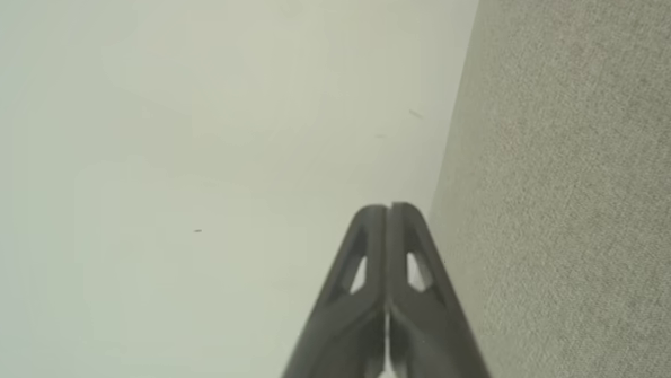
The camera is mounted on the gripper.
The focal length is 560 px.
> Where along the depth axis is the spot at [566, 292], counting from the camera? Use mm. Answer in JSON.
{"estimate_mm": 242}
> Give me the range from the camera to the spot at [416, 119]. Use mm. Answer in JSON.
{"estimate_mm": 634}
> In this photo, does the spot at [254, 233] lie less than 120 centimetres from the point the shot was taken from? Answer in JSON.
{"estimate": true}
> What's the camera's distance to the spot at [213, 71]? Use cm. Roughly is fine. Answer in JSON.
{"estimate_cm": 63}
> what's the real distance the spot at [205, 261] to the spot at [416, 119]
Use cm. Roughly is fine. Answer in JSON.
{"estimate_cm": 31}
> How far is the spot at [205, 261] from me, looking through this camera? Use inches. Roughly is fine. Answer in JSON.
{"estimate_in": 28}
